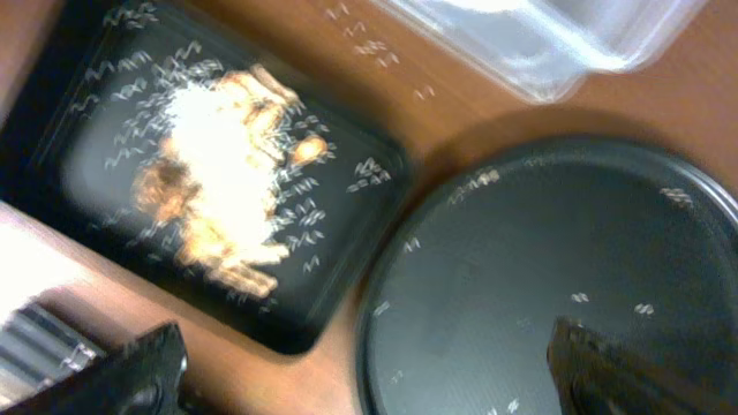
Gripper needs to go left or right to reach the round black tray seen at (580, 231)?
right
Would the gripper still be short of the round black tray seen at (580, 231) after advancing 10 in in the direction it points? (yes/no)
no
